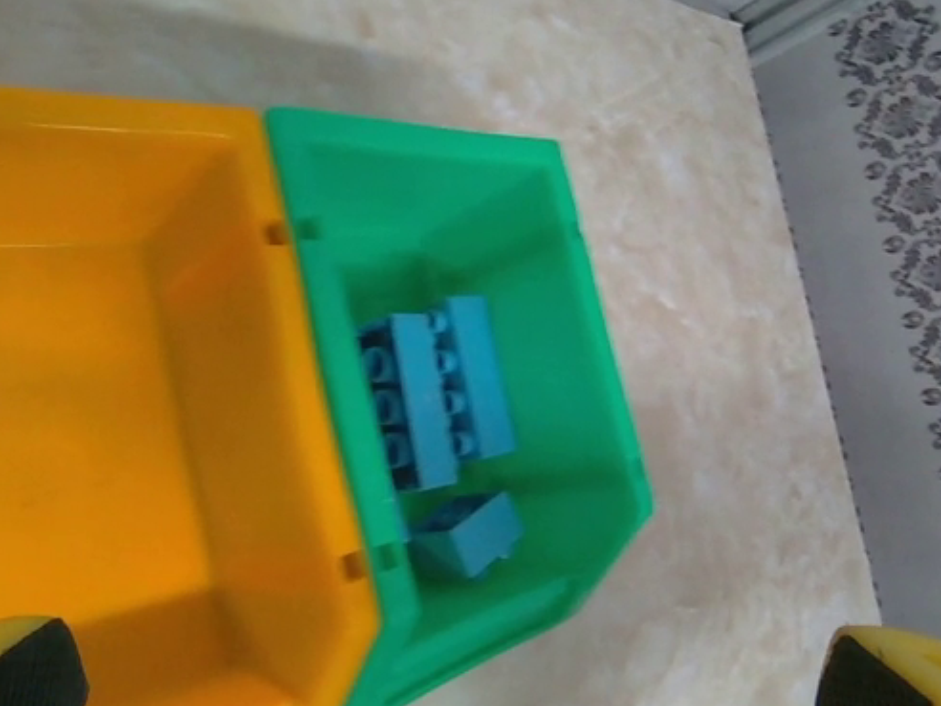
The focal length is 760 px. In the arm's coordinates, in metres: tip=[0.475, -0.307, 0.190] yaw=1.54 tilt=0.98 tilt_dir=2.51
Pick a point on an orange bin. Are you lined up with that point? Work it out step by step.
Orange bin: pixel (14, 418)
Spot straight below the gripper: (71, 629)
Gap right in the image ≈ -0.025 m
Gap up in the image ≈ 0.058 m
Image right, in the arm's axes = (cos(yaw), sin(yaw)) = (cos(1.54), sin(1.54)) = (0.031, 1.000)
Image up, in the arm's axes = (-sin(yaw), cos(yaw)) = (-1.000, 0.031)
Move = gap right × image right + gap up × image up = -0.025 × (0.031, 1.000) + 0.058 × (-1.000, 0.031) = (-0.059, -0.023) m
Goal = tip + move = (0.475, -0.307) + (-0.059, -0.023) = (0.416, -0.330) m
Length of the move = √((-0.059)² + (-0.023)²) = 0.063 m
Lined up (within 0.02 m)? 0.063 ≥ 0.02, so no
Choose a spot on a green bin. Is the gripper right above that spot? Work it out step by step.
Green bin: pixel (597, 331)
Spot straight below the gripper: (71, 629)
Gap right in the image ≈ 0.139 m
Gap up in the image ≈ 0.102 m
Image right, in the arm's axes = (cos(yaw), sin(yaw)) = (cos(1.54), sin(1.54)) = (0.031, 1.000)
Image up, in the arm's axes = (-sin(yaw), cos(yaw)) = (-1.000, 0.031)
Move = gap right × image right + gap up × image up = 0.139 × (0.031, 1.000) + 0.102 × (-1.000, 0.031) = (-0.098, 0.142) m
Goal = tip + move = (0.475, -0.307) + (-0.098, 0.142) = (0.377, -0.165) m
Length of the move = √((-0.098)² + 0.142²) = 0.173 m
Lined up (within 0.02 m)? 0.173 ≥ 0.02, so no
